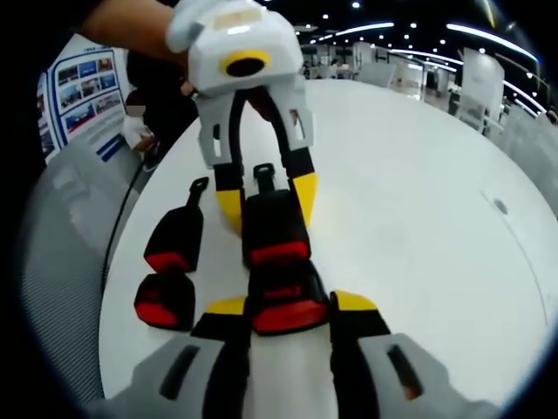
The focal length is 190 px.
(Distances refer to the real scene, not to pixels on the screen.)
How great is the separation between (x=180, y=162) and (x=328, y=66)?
211.93 inches

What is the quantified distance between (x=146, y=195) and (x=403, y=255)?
377mm

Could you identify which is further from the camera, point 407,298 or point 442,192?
point 442,192

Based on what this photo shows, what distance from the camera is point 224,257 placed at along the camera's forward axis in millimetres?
158

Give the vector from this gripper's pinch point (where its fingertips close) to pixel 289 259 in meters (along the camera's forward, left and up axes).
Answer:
(0.004, 0.001, 0.029)

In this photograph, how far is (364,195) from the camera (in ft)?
0.646

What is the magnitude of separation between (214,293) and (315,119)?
0.419 m

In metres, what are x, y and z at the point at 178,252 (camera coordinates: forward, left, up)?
(0.131, 0.088, -0.032)

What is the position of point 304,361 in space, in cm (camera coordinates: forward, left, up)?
(9.2, -1.3, -9.8)

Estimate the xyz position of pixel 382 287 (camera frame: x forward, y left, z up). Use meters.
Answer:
(0.122, -0.077, -0.058)

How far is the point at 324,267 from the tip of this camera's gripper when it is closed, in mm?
38

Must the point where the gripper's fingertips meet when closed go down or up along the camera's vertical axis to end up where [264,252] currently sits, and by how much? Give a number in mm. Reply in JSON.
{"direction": "up", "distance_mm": 34}

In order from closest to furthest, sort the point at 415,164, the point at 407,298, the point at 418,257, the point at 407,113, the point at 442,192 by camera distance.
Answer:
1. the point at 407,298
2. the point at 418,257
3. the point at 442,192
4. the point at 415,164
5. the point at 407,113

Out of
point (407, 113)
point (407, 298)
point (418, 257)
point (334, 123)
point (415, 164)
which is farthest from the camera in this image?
point (407, 113)

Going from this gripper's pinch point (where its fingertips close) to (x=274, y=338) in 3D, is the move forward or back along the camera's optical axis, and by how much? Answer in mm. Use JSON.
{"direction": "back", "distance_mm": 19}

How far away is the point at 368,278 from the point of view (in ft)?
0.427

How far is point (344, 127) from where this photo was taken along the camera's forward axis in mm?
349

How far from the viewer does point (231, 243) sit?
16.9 centimetres

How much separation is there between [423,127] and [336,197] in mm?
428

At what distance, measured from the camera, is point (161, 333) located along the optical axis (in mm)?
106

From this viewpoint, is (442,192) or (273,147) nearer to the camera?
(442,192)

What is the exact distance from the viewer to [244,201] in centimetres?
16.7

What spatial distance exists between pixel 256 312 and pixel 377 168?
23.5 cm

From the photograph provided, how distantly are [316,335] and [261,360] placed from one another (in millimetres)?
41

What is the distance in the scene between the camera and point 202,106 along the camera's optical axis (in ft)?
0.388

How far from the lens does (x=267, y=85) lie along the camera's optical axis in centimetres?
11.8
